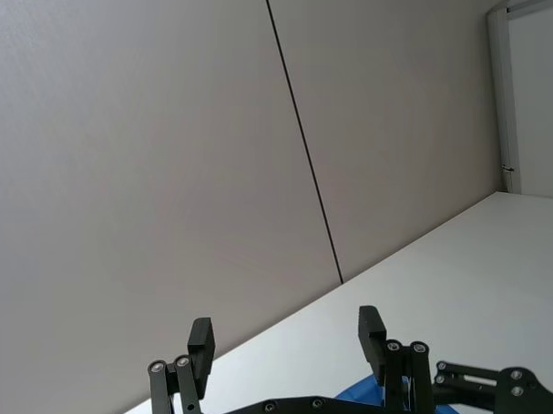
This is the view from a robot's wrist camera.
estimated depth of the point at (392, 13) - 57.2 centimetres
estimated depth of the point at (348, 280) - 61.8 centimetres
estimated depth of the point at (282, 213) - 53.7 centimetres
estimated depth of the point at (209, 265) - 49.6 centimetres
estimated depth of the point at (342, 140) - 56.8 centimetres
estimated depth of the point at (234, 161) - 49.0 centimetres
